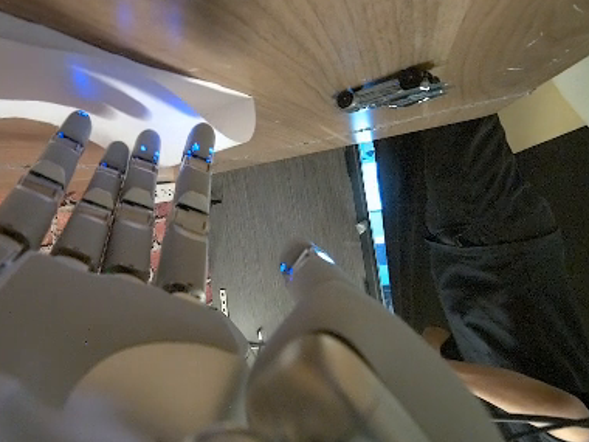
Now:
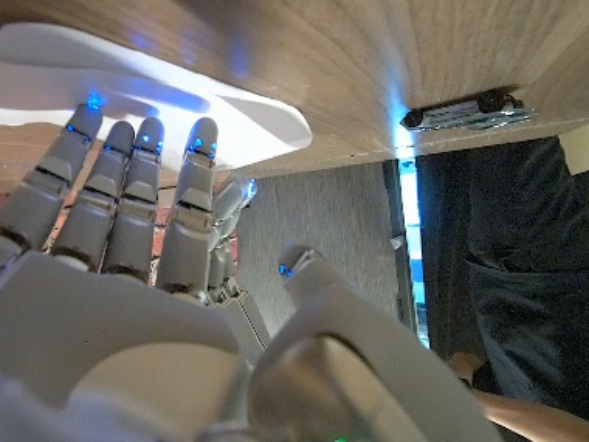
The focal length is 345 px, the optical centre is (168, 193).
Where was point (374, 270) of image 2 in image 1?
[341, 256]
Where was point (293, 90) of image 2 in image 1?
[216, 72]
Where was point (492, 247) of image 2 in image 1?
[447, 225]
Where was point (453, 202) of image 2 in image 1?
[410, 185]
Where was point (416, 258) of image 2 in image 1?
[379, 241]
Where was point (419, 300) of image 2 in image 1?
[384, 282]
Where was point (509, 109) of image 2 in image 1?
[425, 84]
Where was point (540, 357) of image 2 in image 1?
[495, 325]
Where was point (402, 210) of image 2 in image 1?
[364, 195]
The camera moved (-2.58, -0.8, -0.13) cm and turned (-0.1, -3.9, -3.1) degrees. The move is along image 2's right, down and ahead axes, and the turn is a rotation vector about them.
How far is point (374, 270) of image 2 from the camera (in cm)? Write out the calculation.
In image 1: (341, 256)
Lens distortion: small
Without the rotation = (341, 256) rotated by (0.1, 3.9, 3.1) degrees = (368, 268)
Shift in x = 368 - 374 = -6 px, too small to triangulate
Estimated depth ≈ 177.3 cm
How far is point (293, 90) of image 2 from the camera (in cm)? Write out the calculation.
In image 1: (216, 72)
Lens distortion: small, but non-square pixels can throw off triangulation
Estimated depth ≈ 18.8 cm
